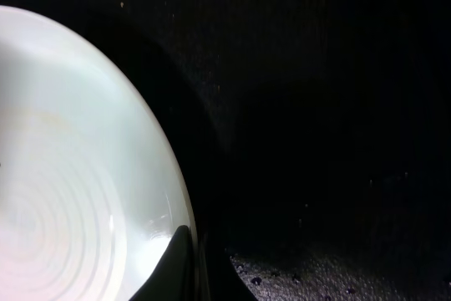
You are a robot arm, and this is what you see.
The left/right gap between the gripper fingers and the plate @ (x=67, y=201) measures 0.052 m left.
For the fingertips to be even with the plate, the arm must advance 0.022 m.
